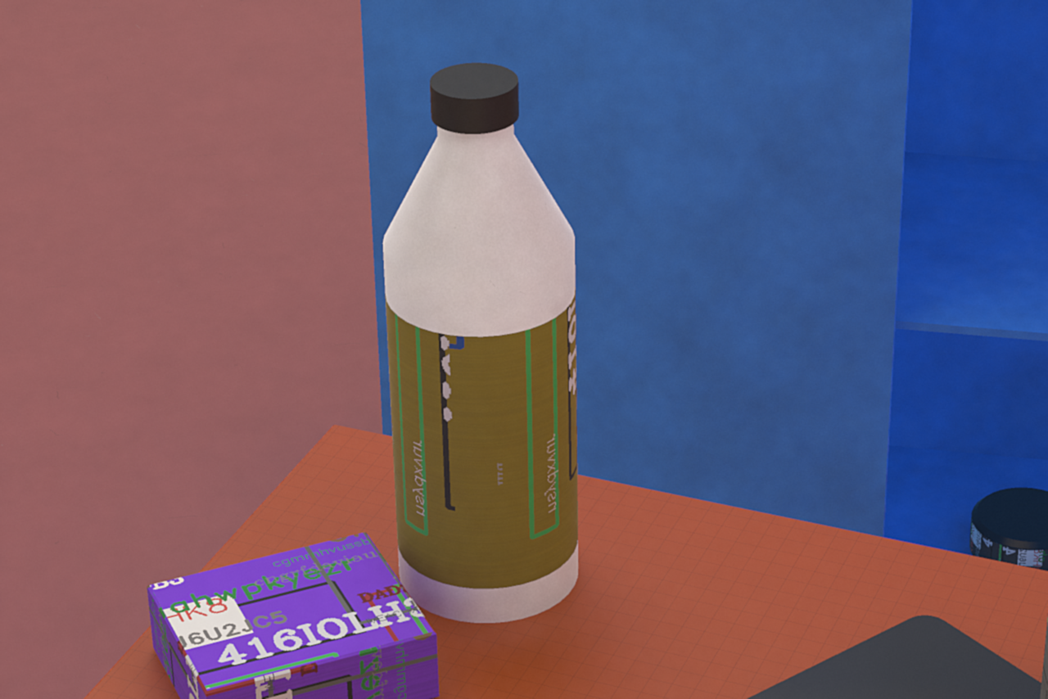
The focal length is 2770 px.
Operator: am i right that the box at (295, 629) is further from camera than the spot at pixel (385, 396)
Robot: no
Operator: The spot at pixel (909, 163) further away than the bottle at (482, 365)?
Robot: yes
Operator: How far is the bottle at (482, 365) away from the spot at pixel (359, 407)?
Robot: 1.42 m
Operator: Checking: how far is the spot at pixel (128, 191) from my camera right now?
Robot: 2.74 m
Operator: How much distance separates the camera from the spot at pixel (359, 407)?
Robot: 2.36 m
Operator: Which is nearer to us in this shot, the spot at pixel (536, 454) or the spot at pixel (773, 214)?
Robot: the spot at pixel (536, 454)
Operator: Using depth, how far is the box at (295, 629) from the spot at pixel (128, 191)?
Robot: 1.83 m
